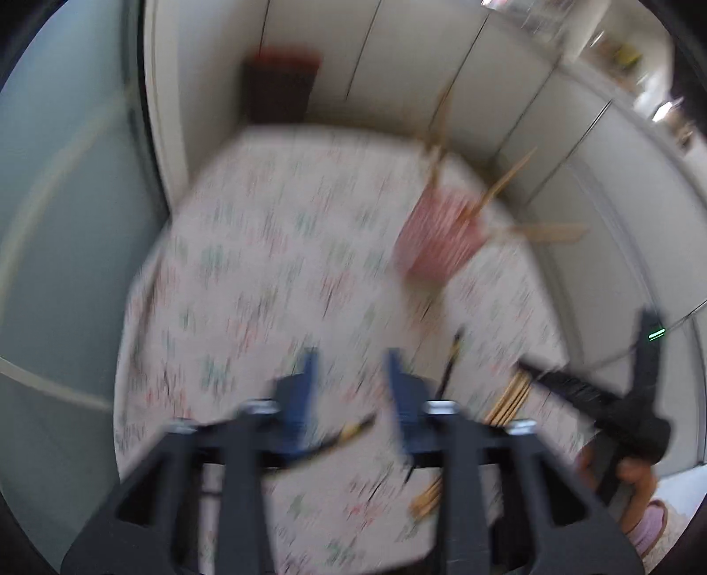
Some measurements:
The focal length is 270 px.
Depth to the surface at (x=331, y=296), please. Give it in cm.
Around 30.6cm.

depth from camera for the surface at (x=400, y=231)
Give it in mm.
Maybe 386mm.

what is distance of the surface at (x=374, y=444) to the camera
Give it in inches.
It's 9.4in away.

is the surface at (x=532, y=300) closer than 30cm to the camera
No

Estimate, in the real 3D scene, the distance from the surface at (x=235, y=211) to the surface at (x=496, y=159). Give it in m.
About 1.342m.

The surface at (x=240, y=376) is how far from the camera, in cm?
Around 23.6cm.

